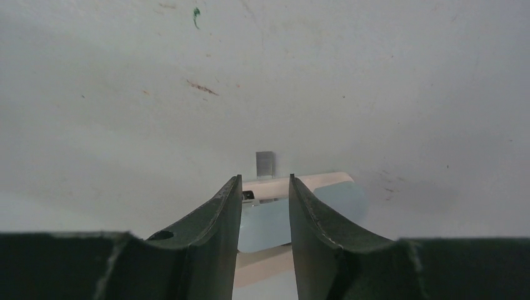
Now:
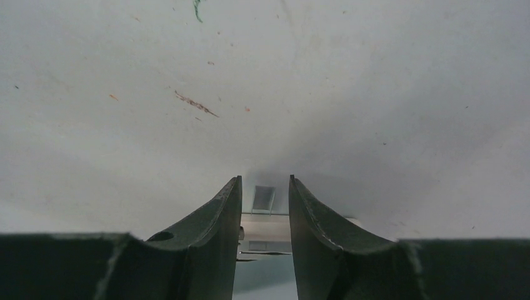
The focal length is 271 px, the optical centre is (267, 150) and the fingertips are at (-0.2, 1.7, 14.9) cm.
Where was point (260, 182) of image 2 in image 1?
[261, 148]
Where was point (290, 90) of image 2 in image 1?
[265, 66]
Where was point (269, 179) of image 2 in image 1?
[266, 144]
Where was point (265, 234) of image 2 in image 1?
[269, 194]
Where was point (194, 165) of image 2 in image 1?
[206, 140]
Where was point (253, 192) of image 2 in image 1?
[255, 159]
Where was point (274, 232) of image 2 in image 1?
[276, 191]
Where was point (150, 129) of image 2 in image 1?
[172, 114]
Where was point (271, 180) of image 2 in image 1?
[268, 145]
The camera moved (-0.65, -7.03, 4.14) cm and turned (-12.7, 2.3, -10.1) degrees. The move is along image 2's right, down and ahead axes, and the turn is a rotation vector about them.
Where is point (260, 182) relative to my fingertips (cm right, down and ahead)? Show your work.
Match in image 1: (261, 148)
Lens distortion: small
With the camera's turn undone = (261, 148) rotated by (12.7, -2.3, 10.1) degrees = (256, 85)
Disparity in y = 85 - 182 = -97 px
Pixels from centre = 85 - 150 = -65 px
Depth = (focal length · move down - pixels from centre · move ahead) / disparity = (271 · (-7.03) - (-65) · 4.14) / (-97) = (-1905.13 - (-269.1)) / (-97) = -1636.03 / (-97) = 16.9 cm
Right of the camera = (x - centre x) · depth / focal length = (260 - 267) · 16.9 / 271 = -0.4 cm
Down from the camera = (y - centre y) · depth / focal length = (182 - 150) · 16.9 / 271 = 2.0 cm
From the fingertips = (right, down, depth) - fingertips = (-0.4, 2.0, 16.9) - (-0.2, 1.7, 14.9) = (-0.2, 0.3, 2.0) cm
Between the fingers? maybe
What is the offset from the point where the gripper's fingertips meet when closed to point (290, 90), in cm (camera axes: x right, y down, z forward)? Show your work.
Match in image 1: (265, 66)
Lens distortion: small
With the camera's turn undone = (265, 66) rotated by (12.7, -2.3, 10.1) degrees = (275, -6)
Disparity in y = -6 - 90 = -96 px
Pixels from centre = -6 - 150 = -156 px
Depth = (focal length · move down - pixels from centre · move ahead) / disparity = (271 · (-7.03) - (-156) · 4.14) / (-96) = (-1905.13 - (-645.84)) / (-96) = -1259.29 / (-96) = 13.1 cm
Right of the camera = (x - centre x) · depth / focal length = (290 - 267) · 13.1 / 271 = 1.1 cm
Down from the camera = (y - centre y) · depth / focal length = (90 - 150) · 13.1 / 271 = -2.9 cm
From the fingertips = (right, down, depth) - fingertips = (1.1, -2.9, 13.1) - (-0.2, 1.7, 14.9) = (1.3, -4.6, -1.8) cm
Between the fingers? no
